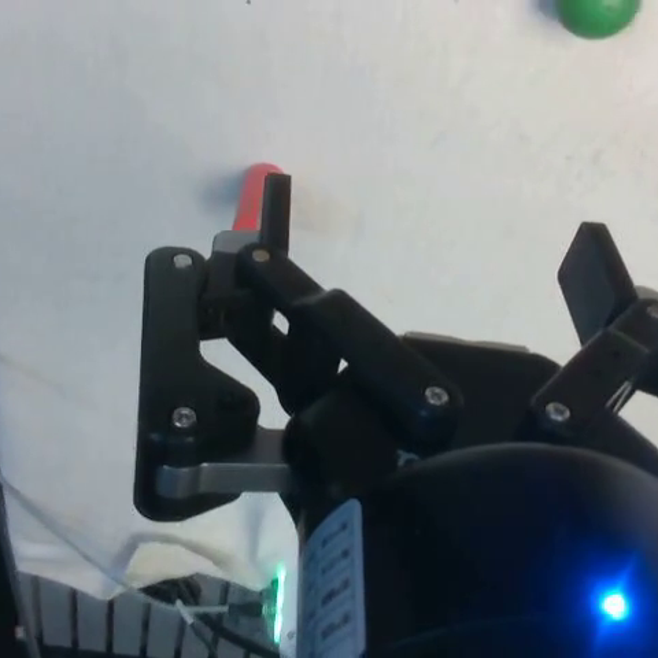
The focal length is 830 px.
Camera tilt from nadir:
42°
